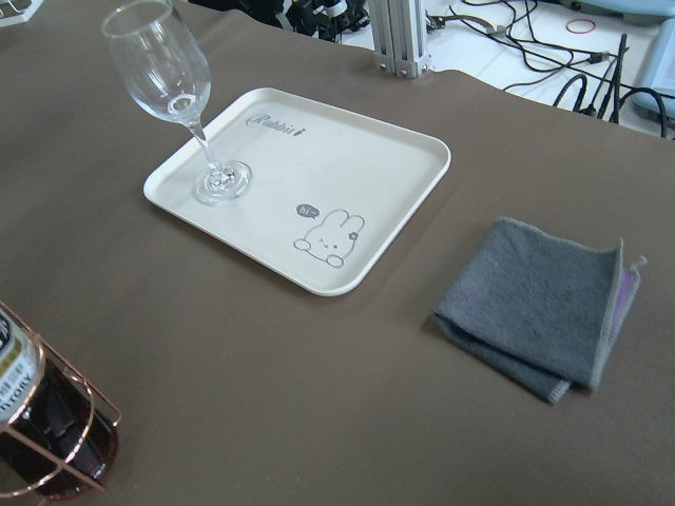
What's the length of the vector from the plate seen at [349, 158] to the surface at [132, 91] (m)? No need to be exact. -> 0.23 m
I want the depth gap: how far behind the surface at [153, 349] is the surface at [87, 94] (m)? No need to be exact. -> 0.32 m
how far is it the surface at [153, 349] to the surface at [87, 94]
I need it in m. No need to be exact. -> 0.51 m
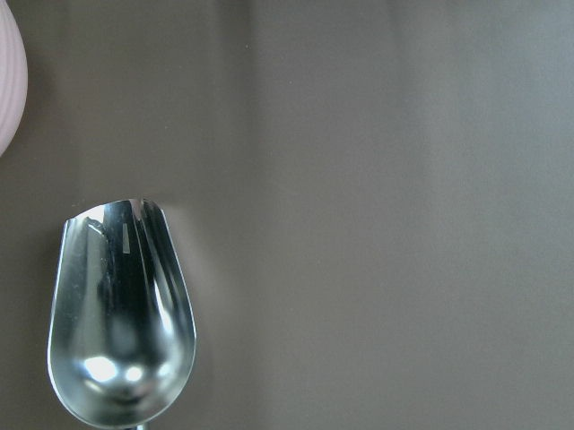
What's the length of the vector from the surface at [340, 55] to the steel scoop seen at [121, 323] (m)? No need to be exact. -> 0.24 m
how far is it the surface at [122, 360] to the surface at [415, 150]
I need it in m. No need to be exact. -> 0.25 m
